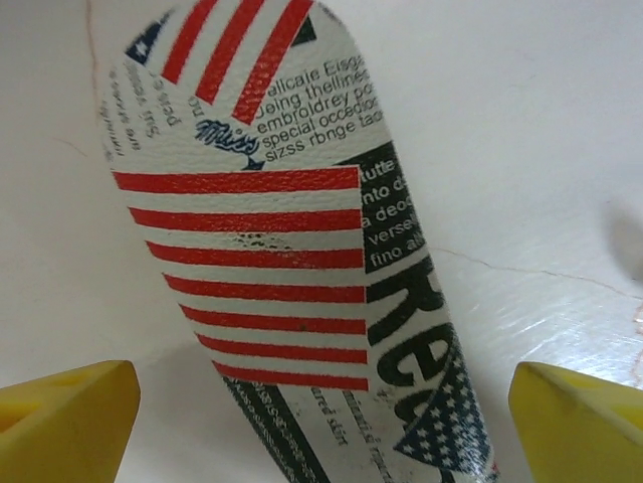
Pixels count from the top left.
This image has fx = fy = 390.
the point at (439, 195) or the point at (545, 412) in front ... point at (545, 412)
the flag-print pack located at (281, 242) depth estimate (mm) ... 79
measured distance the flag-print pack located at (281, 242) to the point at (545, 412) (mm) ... 65
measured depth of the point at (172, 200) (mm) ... 80
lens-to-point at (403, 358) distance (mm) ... 88
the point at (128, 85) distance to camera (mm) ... 74
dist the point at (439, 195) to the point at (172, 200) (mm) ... 73
